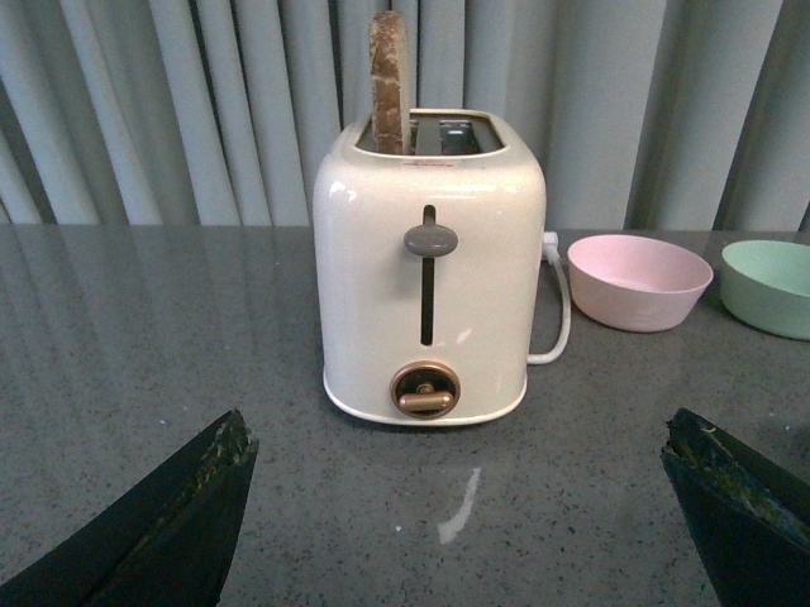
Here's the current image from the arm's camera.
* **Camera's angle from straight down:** 61°
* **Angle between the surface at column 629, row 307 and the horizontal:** 73°
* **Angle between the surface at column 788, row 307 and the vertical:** 19°
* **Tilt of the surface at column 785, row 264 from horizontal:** 66°
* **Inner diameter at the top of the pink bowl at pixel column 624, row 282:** 11.3 cm
